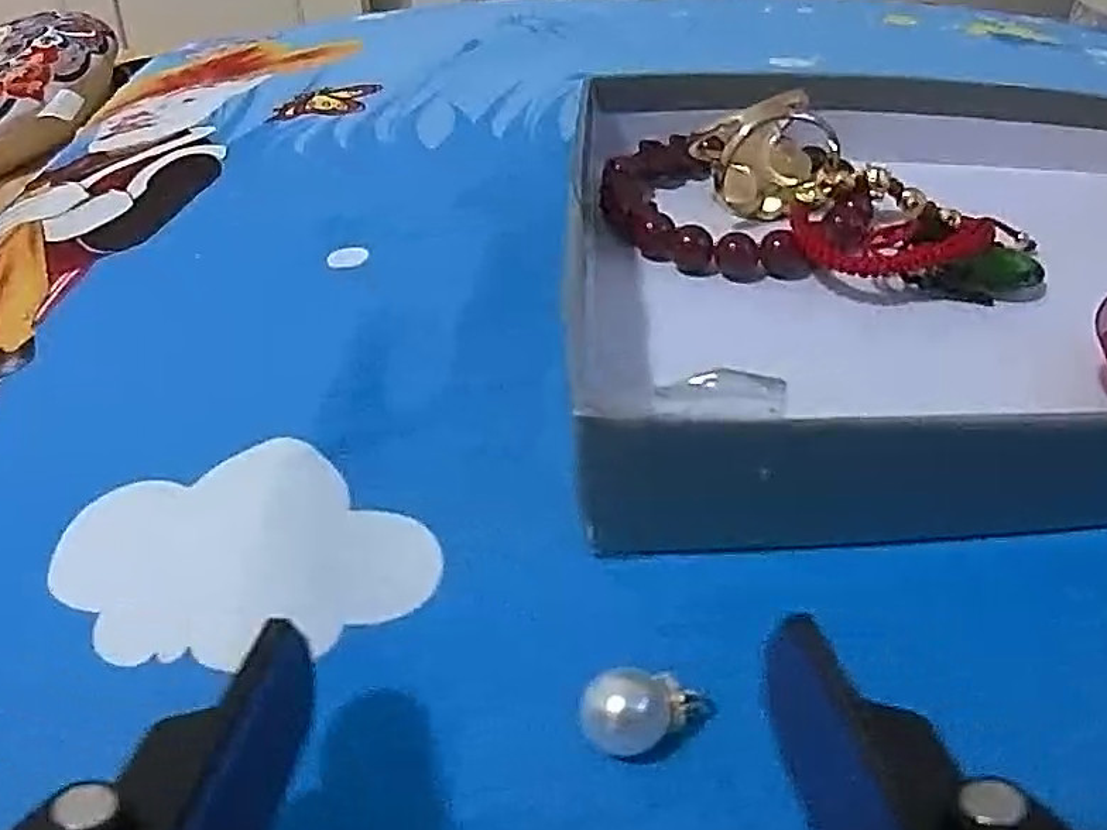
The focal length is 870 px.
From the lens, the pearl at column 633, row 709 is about 4.8 inches away.
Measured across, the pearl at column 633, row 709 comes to 0.6 inches.
